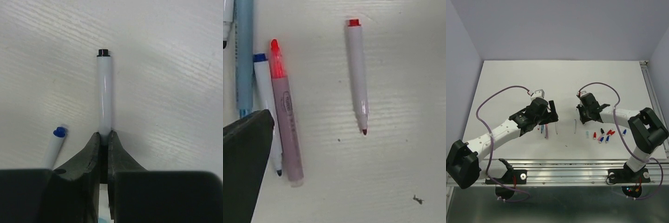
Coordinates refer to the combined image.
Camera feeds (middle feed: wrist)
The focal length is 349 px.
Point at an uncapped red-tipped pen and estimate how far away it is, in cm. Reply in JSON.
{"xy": [355, 74], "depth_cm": 26.0}
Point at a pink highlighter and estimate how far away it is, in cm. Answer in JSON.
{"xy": [283, 110], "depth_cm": 24.0}
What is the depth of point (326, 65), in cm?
25.4
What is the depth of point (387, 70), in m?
0.27
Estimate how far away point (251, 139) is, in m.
0.13
